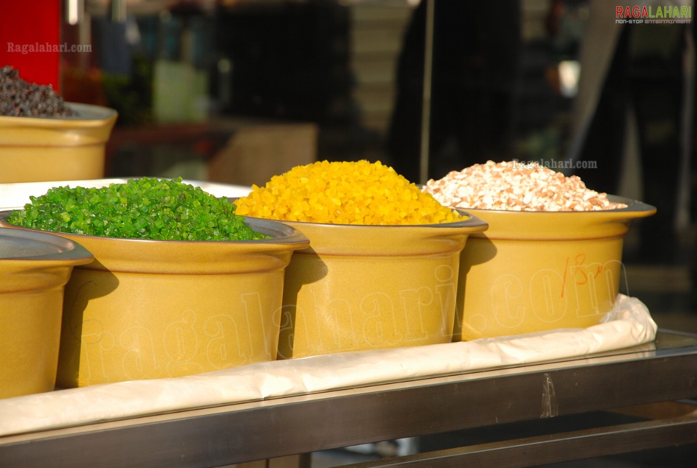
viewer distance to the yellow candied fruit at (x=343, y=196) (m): 1.424
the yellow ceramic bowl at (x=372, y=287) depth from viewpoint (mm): 1398
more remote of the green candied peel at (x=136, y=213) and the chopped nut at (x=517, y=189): chopped nut
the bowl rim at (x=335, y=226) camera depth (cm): 137.5
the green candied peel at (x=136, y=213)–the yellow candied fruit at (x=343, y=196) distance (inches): 9.0
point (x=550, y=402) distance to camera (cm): 145.8
